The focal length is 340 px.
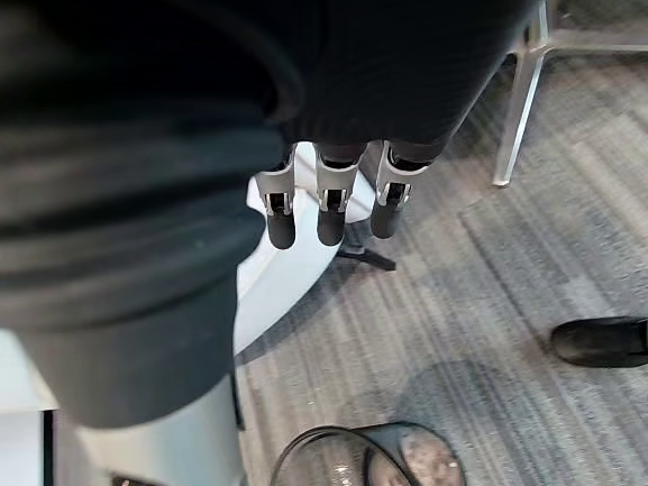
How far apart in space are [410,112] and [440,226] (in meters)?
0.604

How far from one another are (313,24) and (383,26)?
0.010 meters

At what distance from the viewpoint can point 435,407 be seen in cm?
56.2

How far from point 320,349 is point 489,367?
0.326 m

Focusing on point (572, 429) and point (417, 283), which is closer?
point (572, 429)

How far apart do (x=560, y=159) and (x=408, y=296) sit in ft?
1.083

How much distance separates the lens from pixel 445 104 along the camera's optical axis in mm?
69

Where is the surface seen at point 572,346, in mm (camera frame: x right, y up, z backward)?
(344, -144, -473)

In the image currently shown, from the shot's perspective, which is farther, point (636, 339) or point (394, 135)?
point (636, 339)

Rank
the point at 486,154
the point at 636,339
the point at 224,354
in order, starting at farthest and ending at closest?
1. the point at 486,154
2. the point at 636,339
3. the point at 224,354

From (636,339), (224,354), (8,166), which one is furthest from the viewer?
(636,339)

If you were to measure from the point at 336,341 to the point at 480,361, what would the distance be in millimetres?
274

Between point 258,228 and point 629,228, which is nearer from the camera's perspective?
point 258,228

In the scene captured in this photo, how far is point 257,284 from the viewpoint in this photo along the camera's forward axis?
1.447 feet

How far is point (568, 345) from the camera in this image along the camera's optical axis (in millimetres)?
476

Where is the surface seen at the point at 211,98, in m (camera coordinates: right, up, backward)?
(-0.016, 0.020, -0.048)

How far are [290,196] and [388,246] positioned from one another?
0.568m

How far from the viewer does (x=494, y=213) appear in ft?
1.935

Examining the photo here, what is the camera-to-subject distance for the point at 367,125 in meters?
0.071

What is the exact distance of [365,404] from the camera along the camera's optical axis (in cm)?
62.8

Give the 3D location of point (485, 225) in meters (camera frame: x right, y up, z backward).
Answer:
(0.278, 0.030, -0.594)

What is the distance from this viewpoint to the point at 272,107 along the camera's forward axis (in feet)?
0.185

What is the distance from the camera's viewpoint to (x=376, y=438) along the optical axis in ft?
1.574
